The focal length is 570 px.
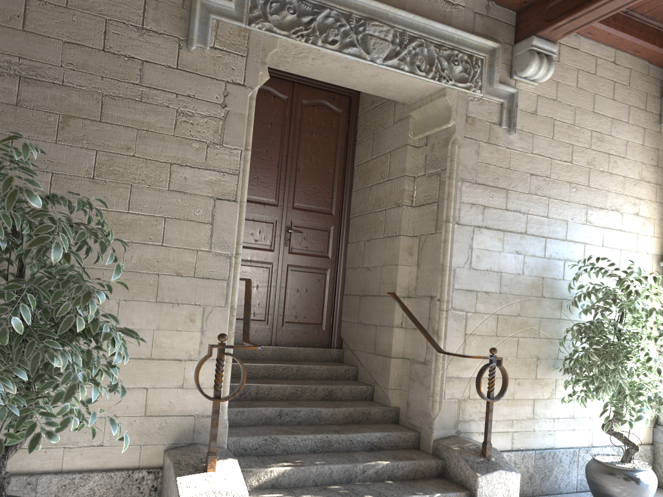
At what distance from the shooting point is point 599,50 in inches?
161

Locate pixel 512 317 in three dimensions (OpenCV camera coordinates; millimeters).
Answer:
(1176, 274, 3727)

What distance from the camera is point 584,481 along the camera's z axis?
3.97 meters

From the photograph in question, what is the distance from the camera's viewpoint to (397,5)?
3366 millimetres

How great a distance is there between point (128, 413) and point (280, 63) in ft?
6.93

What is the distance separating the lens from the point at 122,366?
269 centimetres

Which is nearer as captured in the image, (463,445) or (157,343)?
(157,343)

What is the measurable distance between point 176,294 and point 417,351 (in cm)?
162

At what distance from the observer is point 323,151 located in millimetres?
4470

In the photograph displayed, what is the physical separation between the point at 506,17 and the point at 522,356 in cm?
221

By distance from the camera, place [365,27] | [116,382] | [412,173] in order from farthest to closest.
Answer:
[412,173] > [365,27] > [116,382]

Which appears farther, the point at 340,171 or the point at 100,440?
the point at 340,171

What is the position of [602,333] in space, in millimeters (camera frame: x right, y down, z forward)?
(1839, 396, 3893)

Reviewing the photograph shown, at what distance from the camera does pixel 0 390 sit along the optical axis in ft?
6.01

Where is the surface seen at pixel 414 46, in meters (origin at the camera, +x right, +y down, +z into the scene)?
(0.49, -1.35, 3.39)

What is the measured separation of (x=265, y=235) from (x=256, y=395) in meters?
1.23

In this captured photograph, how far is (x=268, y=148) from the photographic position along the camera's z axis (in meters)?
4.28

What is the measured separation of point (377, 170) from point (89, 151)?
7.01ft

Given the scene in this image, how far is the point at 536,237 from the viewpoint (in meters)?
3.82

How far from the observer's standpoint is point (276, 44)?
9.98ft

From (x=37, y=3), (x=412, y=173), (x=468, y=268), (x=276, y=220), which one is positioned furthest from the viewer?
(x=276, y=220)

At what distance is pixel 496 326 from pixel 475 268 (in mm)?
402

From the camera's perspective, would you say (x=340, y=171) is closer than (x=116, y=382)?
No
